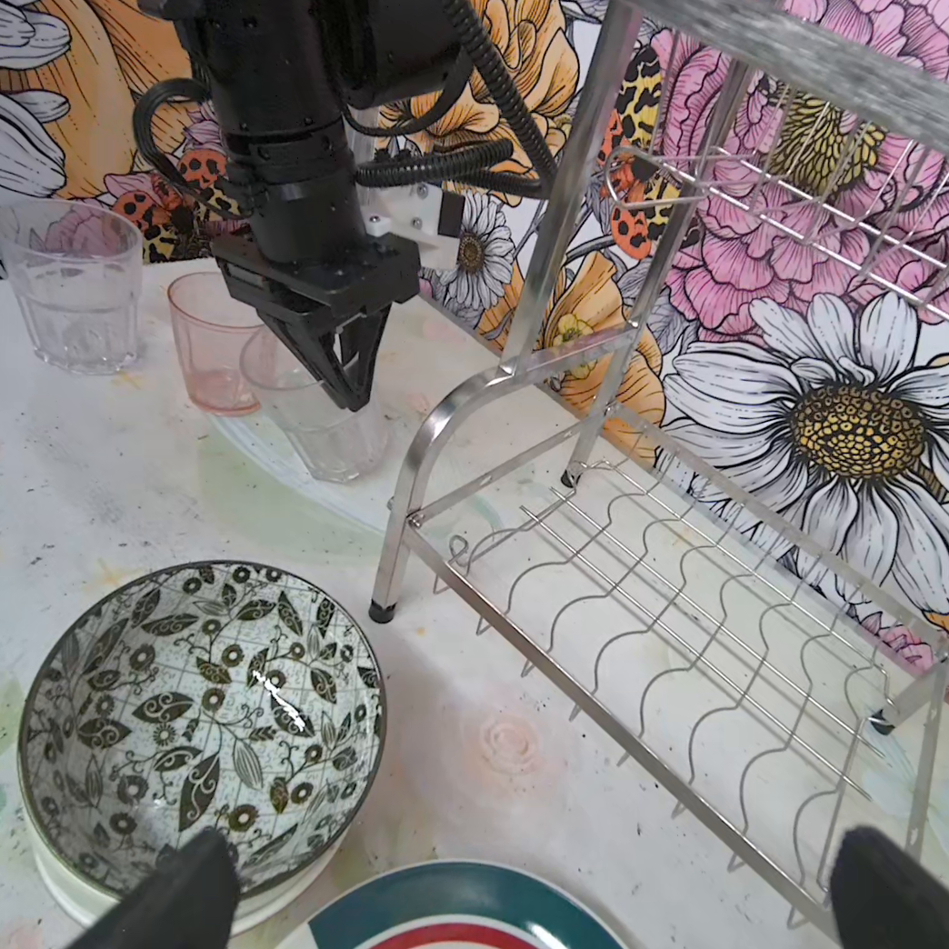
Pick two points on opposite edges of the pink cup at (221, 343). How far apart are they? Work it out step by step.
Actual size ≈ 5.3 cm
Opposite edges: (176, 350), (248, 340)
Size in the image = sqrt((248 - 176)^2 + (350 - 340)^2) = 73 px
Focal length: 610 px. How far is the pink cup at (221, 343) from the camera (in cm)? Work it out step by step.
Depth = focal length * actual size / size in the image = 610 * 5.3 / 73 = 44.3 cm
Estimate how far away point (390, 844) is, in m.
0.30
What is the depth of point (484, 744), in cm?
35.6
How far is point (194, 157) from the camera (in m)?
0.62
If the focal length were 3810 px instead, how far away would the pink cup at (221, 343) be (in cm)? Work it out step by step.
Depth = focal length * actual size / size in the image = 3810 * 5.3 / 73 = 276.6 cm
